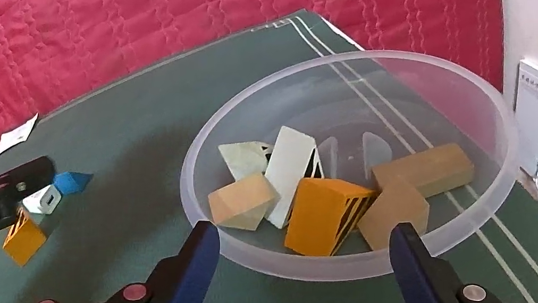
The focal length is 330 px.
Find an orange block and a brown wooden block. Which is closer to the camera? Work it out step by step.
Orange block: at (31, 237), depth ~ 22.0 cm
Brown wooden block: at (241, 204), depth ~ 19.3 cm
Comparison: 19.3 < 22.0
Answer: brown wooden block
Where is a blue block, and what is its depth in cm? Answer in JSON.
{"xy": [69, 182], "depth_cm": 27.9}
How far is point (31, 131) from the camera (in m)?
0.520
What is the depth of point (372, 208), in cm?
17.3
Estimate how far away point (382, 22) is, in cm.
64.7
